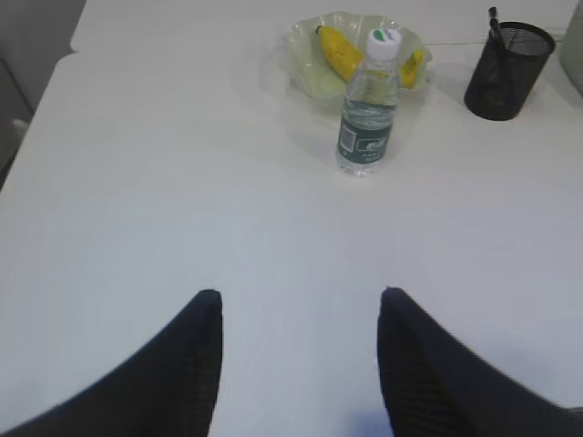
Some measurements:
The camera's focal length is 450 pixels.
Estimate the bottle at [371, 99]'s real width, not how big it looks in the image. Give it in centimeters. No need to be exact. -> about 5 centimeters
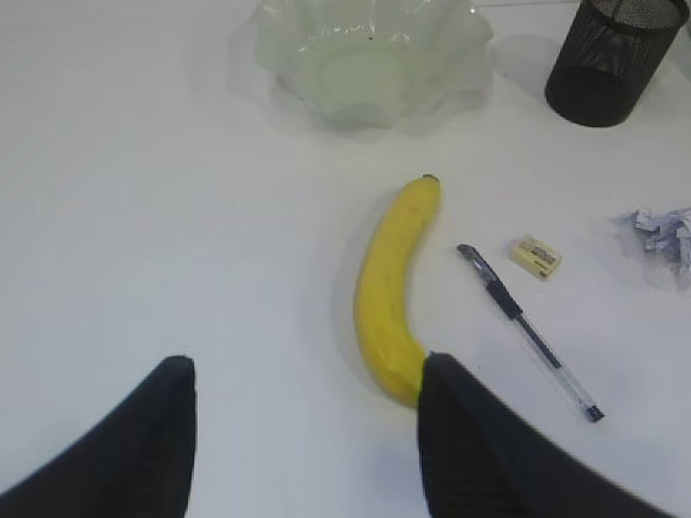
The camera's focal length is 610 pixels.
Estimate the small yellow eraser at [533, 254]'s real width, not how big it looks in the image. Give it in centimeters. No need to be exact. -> about 3 centimeters
